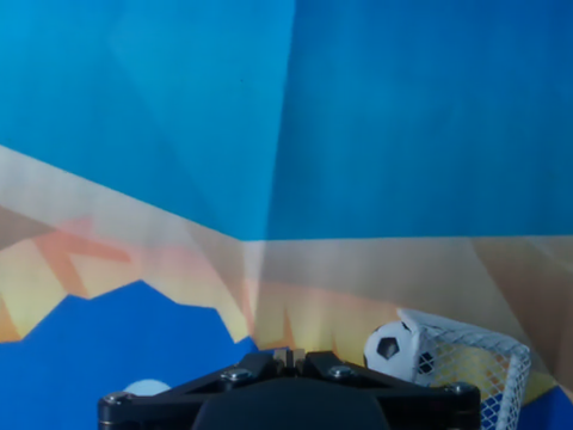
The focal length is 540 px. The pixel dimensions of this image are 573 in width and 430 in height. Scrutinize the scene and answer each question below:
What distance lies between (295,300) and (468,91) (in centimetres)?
14.6

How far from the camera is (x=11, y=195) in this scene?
0.298 meters

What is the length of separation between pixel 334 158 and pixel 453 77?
3.05 inches

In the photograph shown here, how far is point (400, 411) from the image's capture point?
115mm

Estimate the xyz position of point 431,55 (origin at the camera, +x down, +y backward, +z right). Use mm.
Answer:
(-87, -291, 79)

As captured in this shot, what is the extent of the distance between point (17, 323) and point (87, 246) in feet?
0.179

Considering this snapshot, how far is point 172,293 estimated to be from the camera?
0.953 ft

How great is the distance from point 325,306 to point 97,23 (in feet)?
0.654

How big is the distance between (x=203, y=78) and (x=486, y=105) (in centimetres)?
15.4

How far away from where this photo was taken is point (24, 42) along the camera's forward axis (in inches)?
11.92

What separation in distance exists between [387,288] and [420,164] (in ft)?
0.226

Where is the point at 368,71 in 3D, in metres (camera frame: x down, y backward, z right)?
(-0.078, -0.292, 0.045)

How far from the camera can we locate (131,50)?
30.0cm

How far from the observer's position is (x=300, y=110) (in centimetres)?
29.2

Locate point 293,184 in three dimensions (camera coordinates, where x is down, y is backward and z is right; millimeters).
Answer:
(-16, -290, 4)

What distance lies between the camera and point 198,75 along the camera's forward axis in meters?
0.297

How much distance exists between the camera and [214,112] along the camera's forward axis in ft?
0.968

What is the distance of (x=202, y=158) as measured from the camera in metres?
0.294
